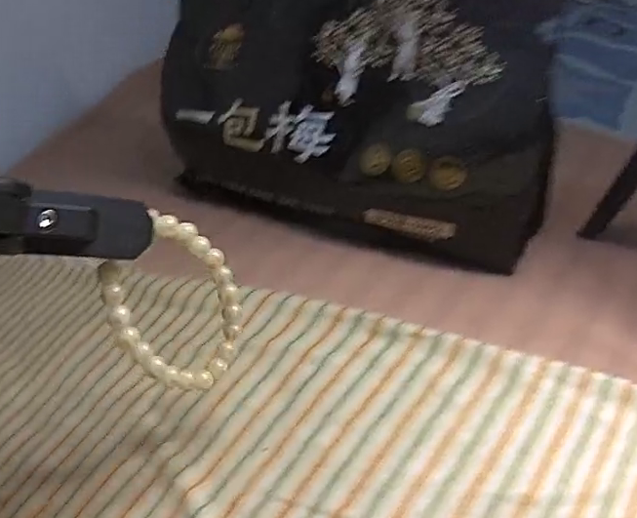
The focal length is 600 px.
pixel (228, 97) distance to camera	34.3cm
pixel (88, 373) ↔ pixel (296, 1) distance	22.1cm
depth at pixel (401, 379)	24.3cm
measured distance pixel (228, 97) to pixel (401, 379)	19.8cm
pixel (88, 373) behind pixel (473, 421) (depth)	5.1cm
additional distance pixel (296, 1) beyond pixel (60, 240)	16.1cm
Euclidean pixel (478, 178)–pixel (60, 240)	19.1cm
